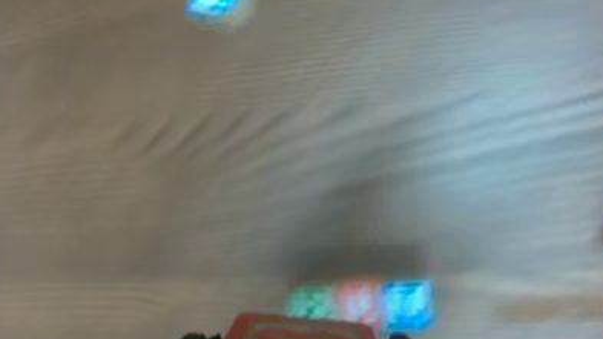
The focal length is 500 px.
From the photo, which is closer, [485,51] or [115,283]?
[485,51]

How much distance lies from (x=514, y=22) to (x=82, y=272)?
36.7 cm

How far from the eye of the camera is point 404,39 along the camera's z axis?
34.7 cm

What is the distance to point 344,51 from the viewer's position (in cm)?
35.5

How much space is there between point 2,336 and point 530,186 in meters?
0.428

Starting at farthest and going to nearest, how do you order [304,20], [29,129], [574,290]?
[29,129] > [304,20] > [574,290]

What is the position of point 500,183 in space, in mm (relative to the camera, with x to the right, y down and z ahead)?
(131, 9, 332)

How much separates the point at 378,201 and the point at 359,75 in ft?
0.290

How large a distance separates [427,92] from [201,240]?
0.193 m

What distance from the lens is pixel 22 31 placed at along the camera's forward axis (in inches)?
16.03

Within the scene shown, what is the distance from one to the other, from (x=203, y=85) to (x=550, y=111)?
240 mm

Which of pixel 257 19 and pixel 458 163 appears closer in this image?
pixel 458 163

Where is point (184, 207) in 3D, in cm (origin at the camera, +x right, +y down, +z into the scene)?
(-8.9, 2.9, 37.4)

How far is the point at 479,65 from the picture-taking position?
0.337 meters

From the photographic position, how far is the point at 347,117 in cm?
35.3

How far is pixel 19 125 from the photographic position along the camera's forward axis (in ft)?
1.329

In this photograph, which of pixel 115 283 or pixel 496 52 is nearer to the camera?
pixel 496 52

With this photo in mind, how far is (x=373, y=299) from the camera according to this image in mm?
316

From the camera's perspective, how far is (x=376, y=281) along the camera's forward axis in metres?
0.345

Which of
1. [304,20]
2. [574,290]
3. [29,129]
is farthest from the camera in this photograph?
[29,129]

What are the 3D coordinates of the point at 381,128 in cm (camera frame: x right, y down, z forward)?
(5.5, -2.8, 34.8)

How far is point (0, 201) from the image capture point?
0.407 m

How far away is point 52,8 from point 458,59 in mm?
318
